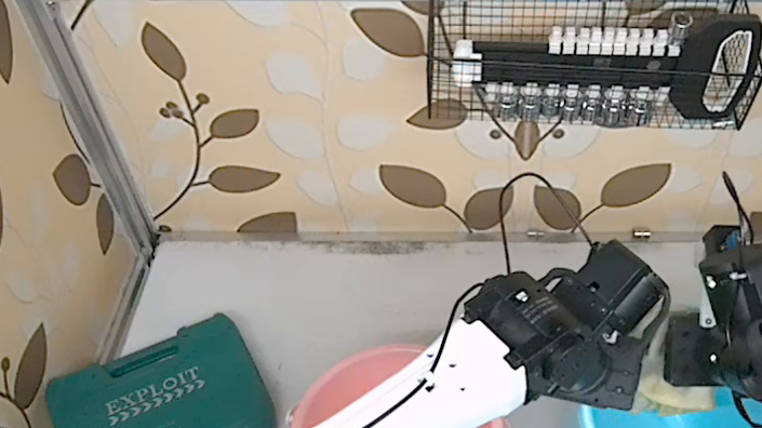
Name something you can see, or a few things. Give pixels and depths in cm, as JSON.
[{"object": "green tool case", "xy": [127, 426], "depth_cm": 96.2}, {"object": "black socket holder rail", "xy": [620, 75], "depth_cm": 87.1}]
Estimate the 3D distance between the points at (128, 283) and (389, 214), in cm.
42.2
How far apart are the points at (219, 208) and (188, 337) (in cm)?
26.4
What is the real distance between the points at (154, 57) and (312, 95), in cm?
20.5
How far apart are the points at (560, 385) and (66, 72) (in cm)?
81.7
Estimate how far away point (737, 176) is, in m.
1.170
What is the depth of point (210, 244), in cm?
121.8
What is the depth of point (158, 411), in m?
0.976
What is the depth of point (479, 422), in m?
0.549
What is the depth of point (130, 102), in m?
1.088
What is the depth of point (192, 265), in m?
1.220
